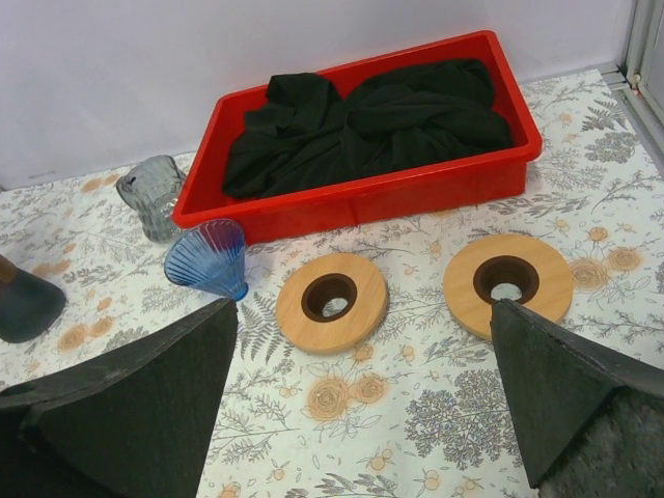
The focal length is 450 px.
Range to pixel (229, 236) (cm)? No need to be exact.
52 centimeters
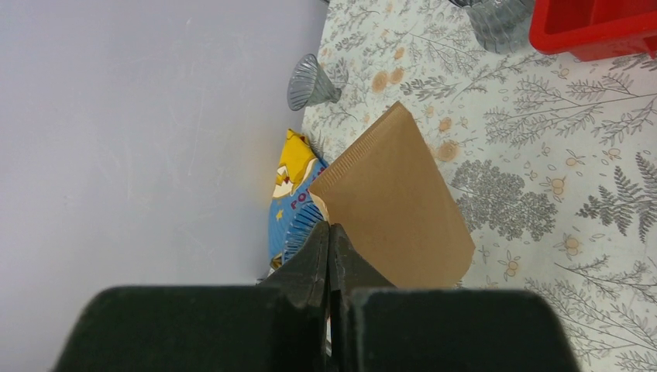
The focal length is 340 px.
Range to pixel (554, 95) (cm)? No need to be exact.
35 centimeters
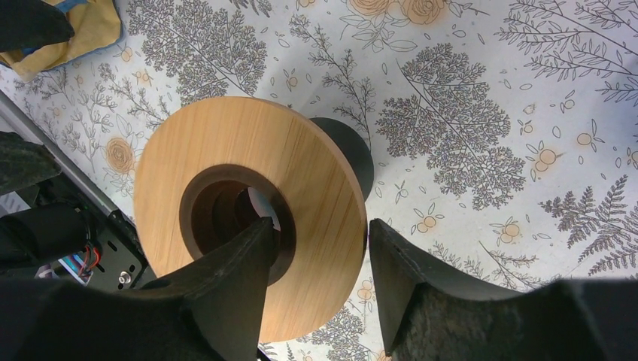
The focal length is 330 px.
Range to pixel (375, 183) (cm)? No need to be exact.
27 centimeters
